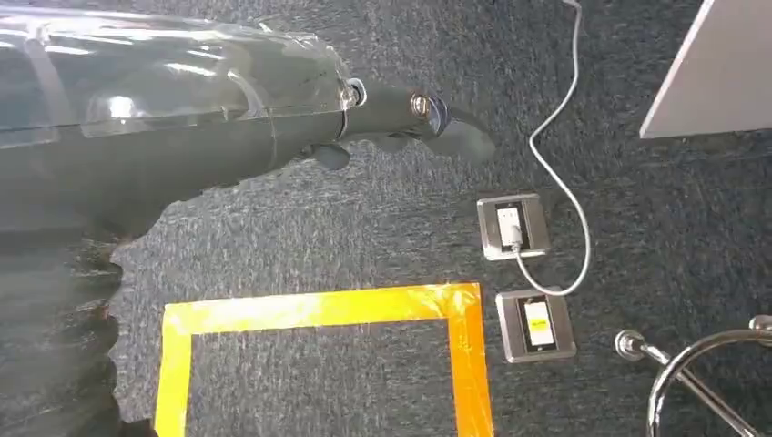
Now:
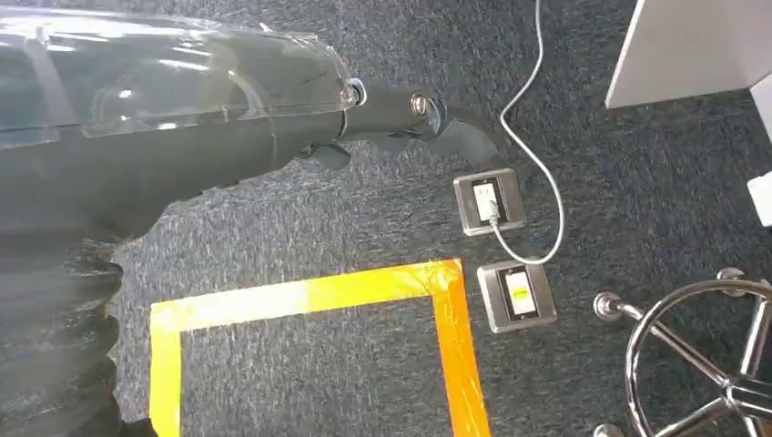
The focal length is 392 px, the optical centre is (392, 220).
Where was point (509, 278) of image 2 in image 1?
[528, 307]
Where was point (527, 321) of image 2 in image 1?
[544, 354]
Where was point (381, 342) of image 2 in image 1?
[393, 363]
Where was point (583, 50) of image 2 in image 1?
[619, 77]
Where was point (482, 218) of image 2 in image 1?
[504, 242]
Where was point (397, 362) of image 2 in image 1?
[407, 385]
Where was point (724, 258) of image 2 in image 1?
[758, 304]
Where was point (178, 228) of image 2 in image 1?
[197, 231]
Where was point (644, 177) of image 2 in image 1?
[676, 212]
